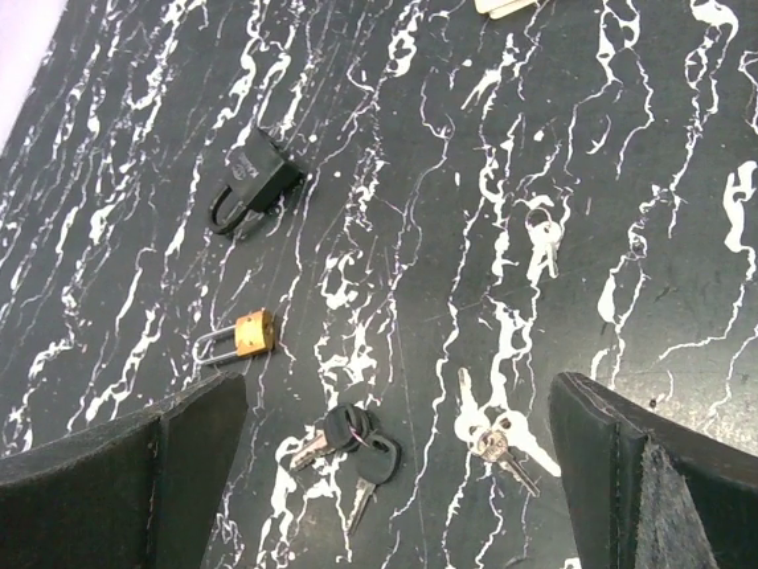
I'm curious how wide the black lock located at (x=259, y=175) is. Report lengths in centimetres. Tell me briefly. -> Just about 4.3 centimeters.
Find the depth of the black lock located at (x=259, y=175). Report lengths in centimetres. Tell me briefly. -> 40.0 centimeters.
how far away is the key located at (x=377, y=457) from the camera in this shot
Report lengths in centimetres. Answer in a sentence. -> The key located at (x=377, y=457) sits about 32.0 centimeters away.
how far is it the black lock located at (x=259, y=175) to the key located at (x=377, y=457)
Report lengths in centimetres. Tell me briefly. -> Straight line: 23.4 centimeters.
